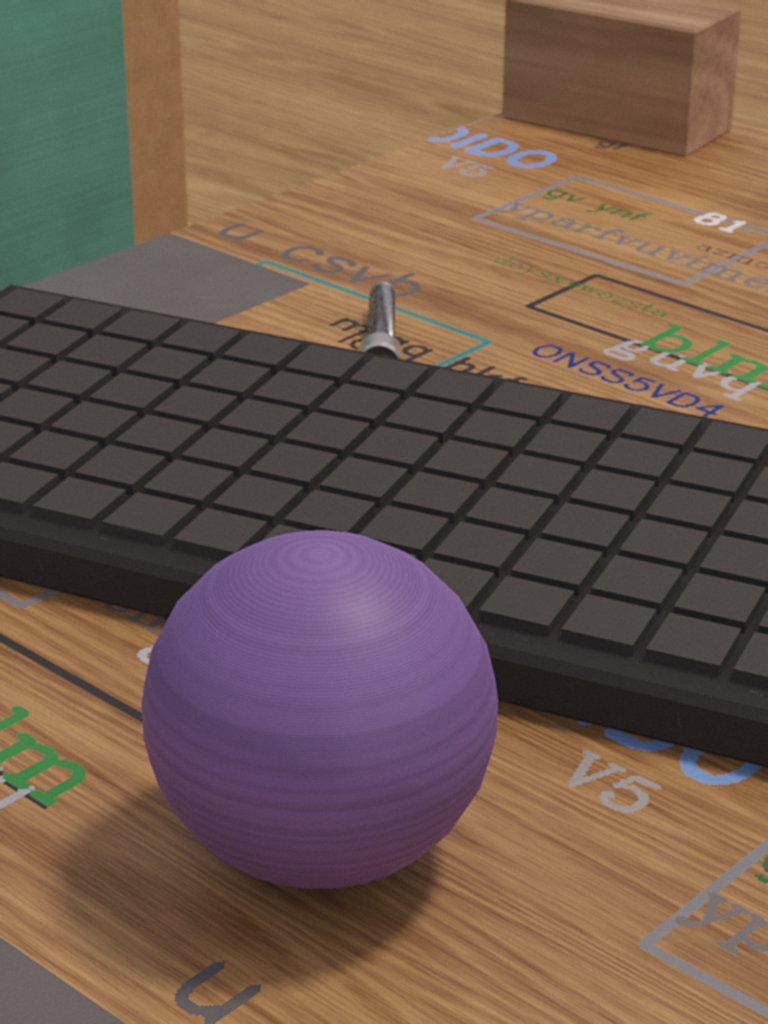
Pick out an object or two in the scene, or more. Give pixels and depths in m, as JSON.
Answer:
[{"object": "ball", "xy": [319, 709], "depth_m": 0.374}, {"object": "block", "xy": [623, 69], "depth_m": 0.780}]

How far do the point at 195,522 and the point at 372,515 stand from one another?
0.04m

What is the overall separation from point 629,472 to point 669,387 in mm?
88

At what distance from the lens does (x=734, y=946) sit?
39.9 centimetres

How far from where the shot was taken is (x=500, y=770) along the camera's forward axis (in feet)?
1.47

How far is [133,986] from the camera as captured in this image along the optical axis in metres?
0.39

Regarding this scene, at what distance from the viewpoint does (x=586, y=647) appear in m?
0.46

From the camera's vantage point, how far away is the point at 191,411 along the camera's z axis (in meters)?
0.56

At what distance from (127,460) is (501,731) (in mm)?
129

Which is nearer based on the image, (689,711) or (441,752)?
(441,752)

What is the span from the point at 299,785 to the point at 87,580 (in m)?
0.14

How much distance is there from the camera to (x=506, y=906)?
0.41m

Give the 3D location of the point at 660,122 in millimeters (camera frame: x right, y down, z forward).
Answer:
(100, -140, 780)

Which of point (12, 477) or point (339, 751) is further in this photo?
point (12, 477)

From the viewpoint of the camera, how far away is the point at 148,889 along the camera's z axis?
0.41 meters

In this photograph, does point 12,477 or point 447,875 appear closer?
point 447,875

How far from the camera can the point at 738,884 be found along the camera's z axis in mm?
415

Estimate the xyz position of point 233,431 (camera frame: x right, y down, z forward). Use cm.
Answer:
(-3.8, -2.0, 55.0)
